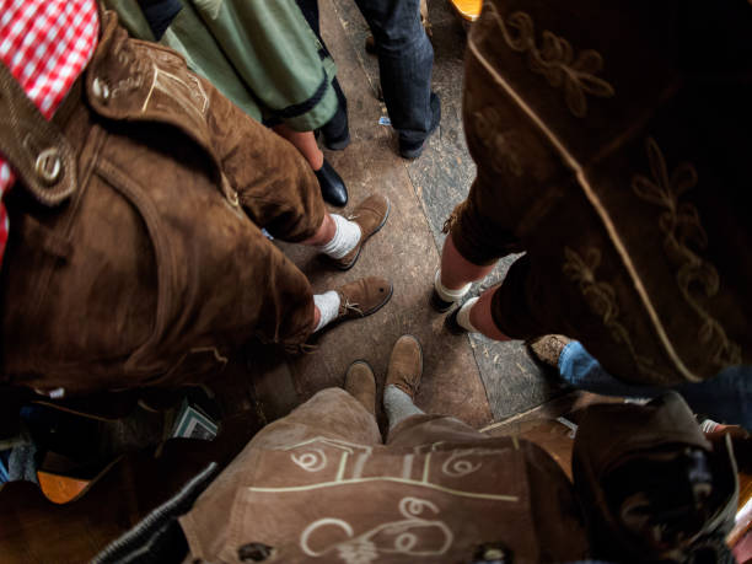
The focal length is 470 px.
<question>Which of the black leather shoe at (332,186) and the gray sock at (398,406) is at the greater distance from the camera?
a) the gray sock b) the black leather shoe</question>
<answer>b) the black leather shoe</answer>
<question>Tell me the actual length of the tan leather shoe at (366,224). Round it.</question>
<answer>1 ft</answer>
<question>check: width of the gray sock at (398,406) < 0.6 ft?
a) No b) Yes</question>
<answer>b) Yes</answer>
